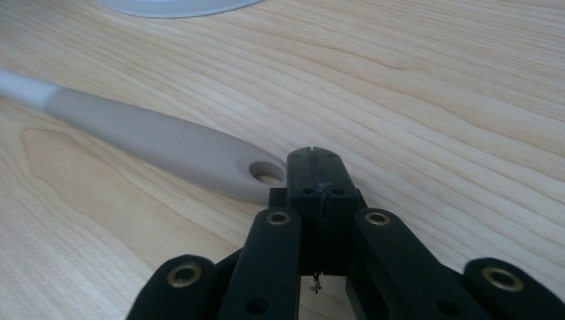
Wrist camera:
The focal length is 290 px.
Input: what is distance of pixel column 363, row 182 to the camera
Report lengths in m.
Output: I'd estimate 0.117 meters.
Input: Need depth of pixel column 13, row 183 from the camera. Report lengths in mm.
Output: About 130 millimeters from the camera.
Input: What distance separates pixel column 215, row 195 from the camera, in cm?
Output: About 11.9 centimeters.
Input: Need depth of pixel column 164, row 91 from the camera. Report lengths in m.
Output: I'd say 0.153 meters.
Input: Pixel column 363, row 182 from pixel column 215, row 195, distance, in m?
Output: I get 0.060 meters.
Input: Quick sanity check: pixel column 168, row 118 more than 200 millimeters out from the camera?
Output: no
